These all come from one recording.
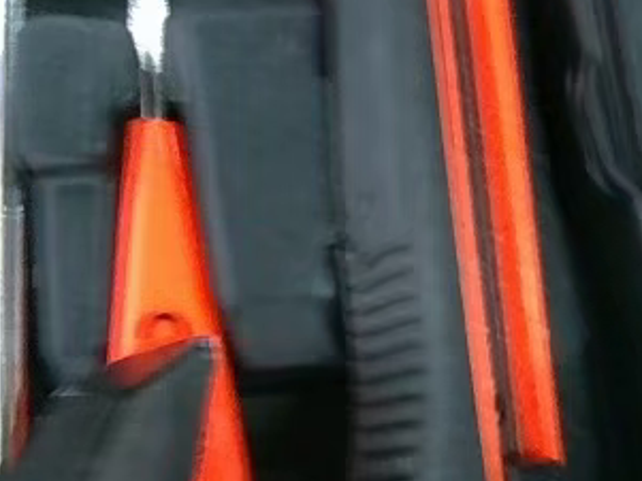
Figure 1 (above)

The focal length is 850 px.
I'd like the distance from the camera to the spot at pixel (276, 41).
Approx. 11.5 cm
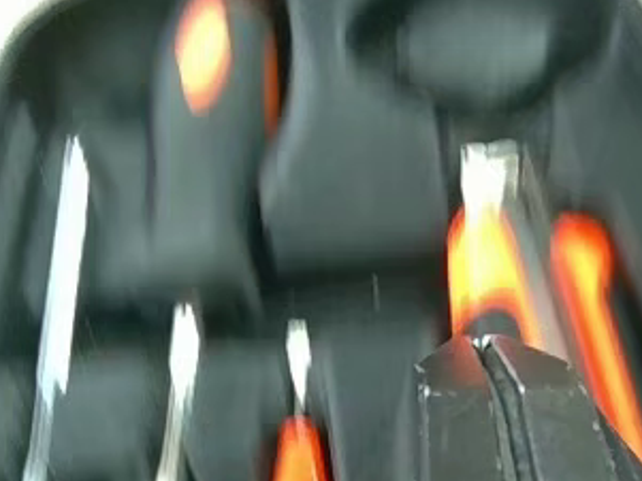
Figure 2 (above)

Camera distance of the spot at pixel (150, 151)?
Approx. 17.9 cm
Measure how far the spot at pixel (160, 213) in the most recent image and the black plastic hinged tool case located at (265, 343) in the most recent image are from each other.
Approx. 3.3 cm
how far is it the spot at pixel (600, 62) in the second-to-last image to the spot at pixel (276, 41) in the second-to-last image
Approx. 4.3 cm
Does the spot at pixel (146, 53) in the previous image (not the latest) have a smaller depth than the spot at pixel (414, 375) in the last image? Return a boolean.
False
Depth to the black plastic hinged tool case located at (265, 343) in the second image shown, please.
Approx. 14.9 cm
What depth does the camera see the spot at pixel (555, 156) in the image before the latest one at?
Approx. 11.8 cm
